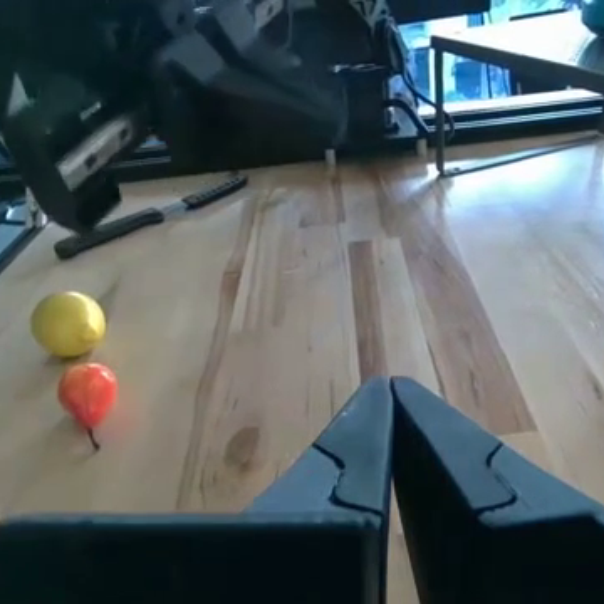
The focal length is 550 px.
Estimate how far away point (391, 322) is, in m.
0.368
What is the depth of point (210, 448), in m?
0.289
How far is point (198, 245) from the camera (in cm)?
49.6
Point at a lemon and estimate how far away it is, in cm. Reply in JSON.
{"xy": [67, 316], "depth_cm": 35.2}
